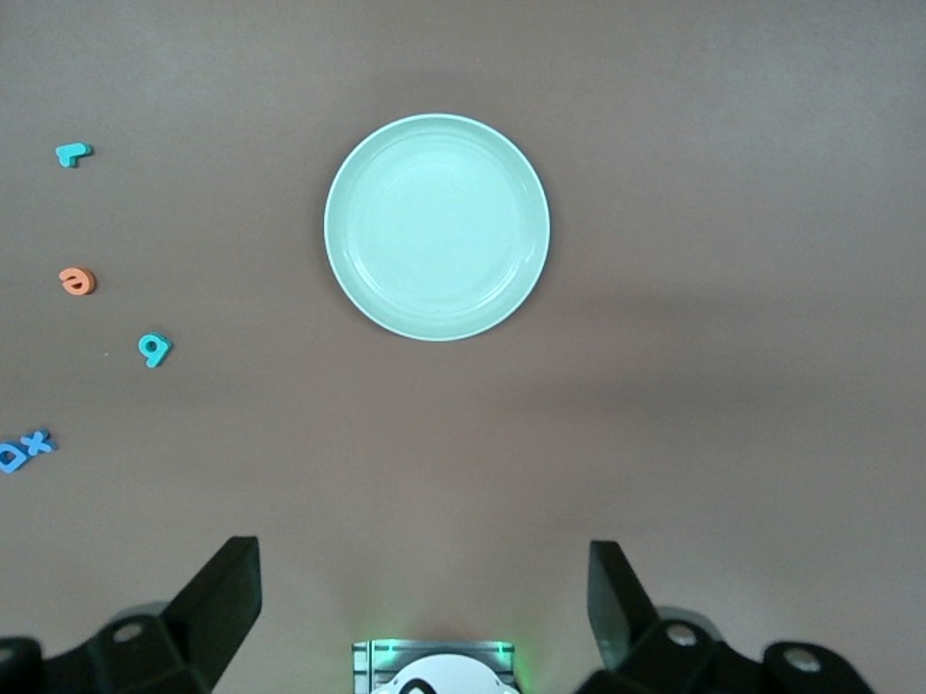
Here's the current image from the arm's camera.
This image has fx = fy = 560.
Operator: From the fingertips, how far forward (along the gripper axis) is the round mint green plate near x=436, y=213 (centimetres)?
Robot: Around 36 centimetres.
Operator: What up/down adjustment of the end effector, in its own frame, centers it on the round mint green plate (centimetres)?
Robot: Up: 14 centimetres.
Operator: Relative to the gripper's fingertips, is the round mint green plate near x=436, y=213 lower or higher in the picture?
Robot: Higher.
